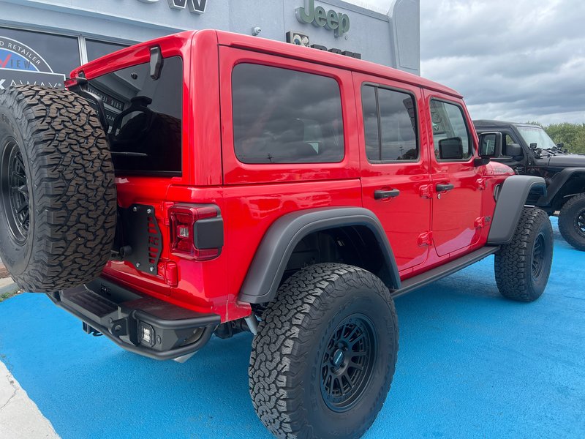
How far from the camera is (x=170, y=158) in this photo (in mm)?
1934

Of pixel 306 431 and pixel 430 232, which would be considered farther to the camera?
pixel 430 232

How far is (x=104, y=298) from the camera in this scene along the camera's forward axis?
2273 mm

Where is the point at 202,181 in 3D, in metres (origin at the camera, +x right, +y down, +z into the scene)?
(-0.38, -0.16, 1.74)

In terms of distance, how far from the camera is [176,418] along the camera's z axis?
2426 millimetres

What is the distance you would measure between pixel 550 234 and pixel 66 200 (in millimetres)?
4438

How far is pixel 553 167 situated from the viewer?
6.70 meters

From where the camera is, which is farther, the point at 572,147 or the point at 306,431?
the point at 572,147

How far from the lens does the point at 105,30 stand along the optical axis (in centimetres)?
675

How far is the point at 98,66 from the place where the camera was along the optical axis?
8.04ft

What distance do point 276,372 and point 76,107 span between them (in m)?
1.49

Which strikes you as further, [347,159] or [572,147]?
[572,147]

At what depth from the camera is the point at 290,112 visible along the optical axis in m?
2.13

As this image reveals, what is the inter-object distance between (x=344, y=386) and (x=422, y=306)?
218 centimetres

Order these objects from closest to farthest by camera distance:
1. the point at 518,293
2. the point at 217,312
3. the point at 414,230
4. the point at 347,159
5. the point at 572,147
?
the point at 217,312 < the point at 347,159 < the point at 414,230 < the point at 518,293 < the point at 572,147

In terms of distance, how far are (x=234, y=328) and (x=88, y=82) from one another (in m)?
1.73

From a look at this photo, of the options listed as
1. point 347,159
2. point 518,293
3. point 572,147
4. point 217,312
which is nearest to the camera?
point 217,312

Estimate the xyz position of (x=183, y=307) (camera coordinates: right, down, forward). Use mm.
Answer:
(-500, 406, 1910)

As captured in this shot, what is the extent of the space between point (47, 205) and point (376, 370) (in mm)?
1804

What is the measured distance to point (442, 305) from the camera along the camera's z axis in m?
4.17

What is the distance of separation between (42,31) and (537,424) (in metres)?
7.59

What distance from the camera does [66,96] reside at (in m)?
1.90

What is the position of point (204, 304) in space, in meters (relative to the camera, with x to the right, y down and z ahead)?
(-0.39, 0.37, 1.82)
